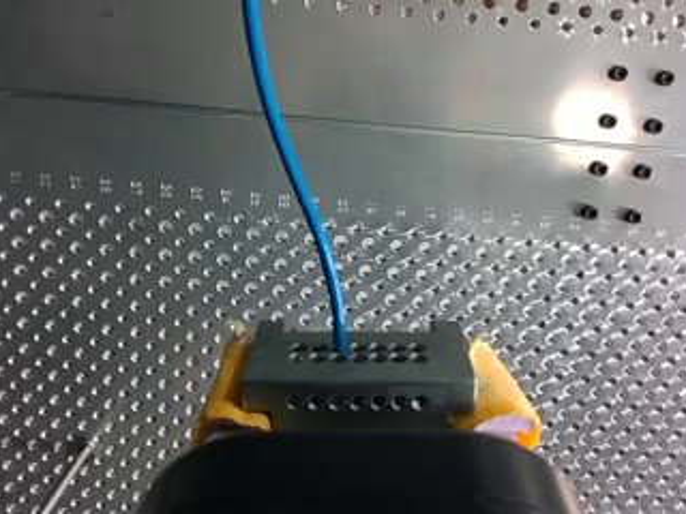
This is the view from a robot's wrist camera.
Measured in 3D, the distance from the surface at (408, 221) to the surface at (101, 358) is 24.4 cm.
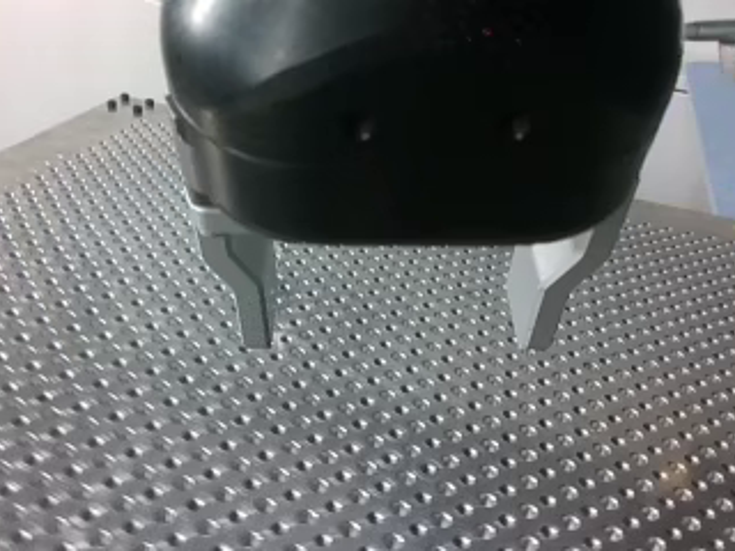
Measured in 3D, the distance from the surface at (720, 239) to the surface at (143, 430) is 56.4 cm.
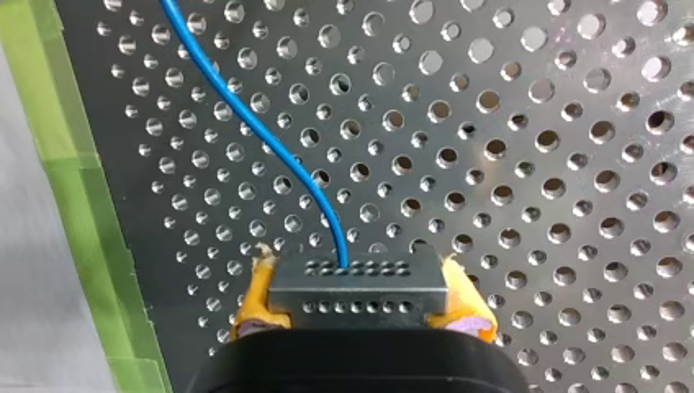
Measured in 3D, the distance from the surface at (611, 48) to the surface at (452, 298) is 12.9 cm.
